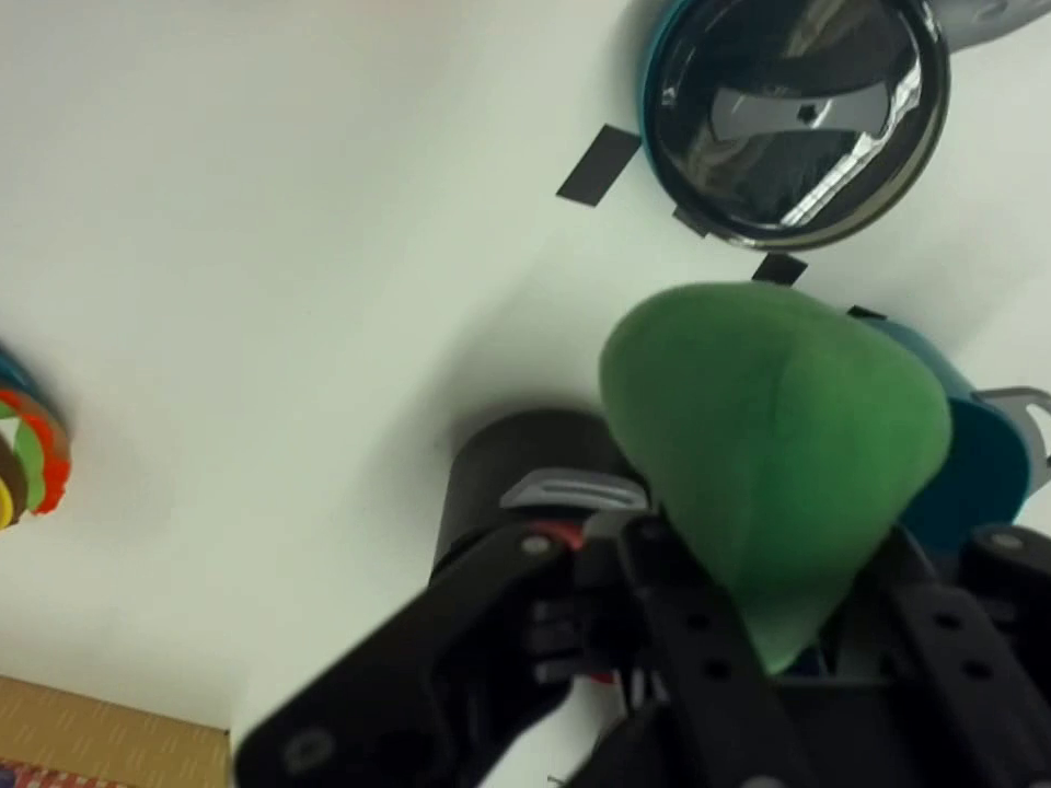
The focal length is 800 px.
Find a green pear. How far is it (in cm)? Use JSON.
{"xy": [776, 415], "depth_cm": 12.0}
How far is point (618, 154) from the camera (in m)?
0.341
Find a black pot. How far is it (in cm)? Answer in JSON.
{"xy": [508, 466], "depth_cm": 35.0}
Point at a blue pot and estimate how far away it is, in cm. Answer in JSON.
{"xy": [983, 460], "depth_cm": 36.7}
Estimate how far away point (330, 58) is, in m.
0.316
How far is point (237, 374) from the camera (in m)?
0.391
